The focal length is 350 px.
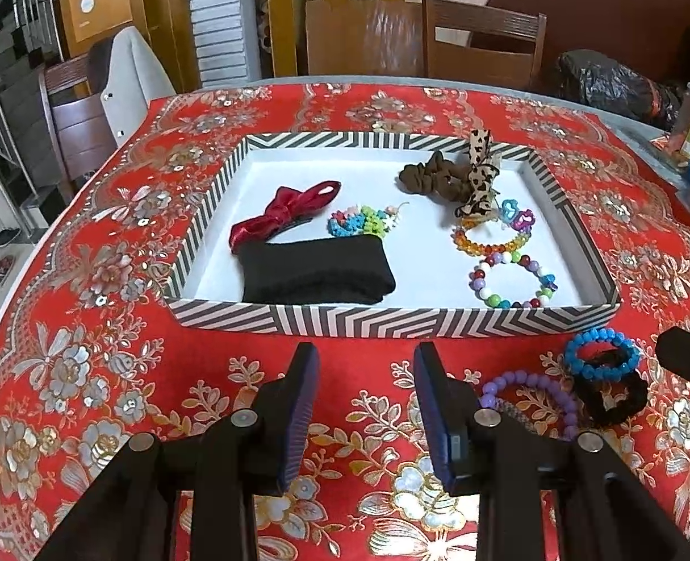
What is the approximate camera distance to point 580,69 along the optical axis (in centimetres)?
62.6

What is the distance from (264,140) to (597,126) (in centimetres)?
59.9

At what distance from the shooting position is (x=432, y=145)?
0.35m

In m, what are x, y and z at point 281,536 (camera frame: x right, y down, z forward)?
(-0.037, 0.141, 0.153)

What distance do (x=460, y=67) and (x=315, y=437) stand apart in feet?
3.29

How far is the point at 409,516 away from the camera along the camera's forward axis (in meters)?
0.16

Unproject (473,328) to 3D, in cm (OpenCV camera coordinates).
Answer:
(8.4, 3.3, 21.9)

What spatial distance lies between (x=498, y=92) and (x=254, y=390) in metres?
0.67

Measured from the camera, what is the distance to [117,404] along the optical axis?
200 mm

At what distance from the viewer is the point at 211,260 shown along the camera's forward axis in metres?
0.28

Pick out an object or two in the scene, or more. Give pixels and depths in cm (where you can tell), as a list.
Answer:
- pastel charm bracelet [365,220]
- leopard-print bow [481,177]: 26.5 cm
- multicoloured bead bracelet [513,279]
- amber bead bracelet [490,242]
- striped tray [396,321]: 21.4 cm
- folded black headband [317,270]: 23.4 cm

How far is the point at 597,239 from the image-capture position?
11.58 inches

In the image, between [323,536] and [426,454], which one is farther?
[426,454]

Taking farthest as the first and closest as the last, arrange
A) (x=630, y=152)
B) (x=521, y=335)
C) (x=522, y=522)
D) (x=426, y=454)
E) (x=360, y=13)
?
(x=360, y=13)
(x=630, y=152)
(x=521, y=335)
(x=426, y=454)
(x=522, y=522)

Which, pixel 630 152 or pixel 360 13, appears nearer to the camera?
pixel 630 152

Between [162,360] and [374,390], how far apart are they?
15.2cm

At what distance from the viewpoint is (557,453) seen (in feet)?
0.20

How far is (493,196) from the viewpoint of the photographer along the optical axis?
29.4 cm
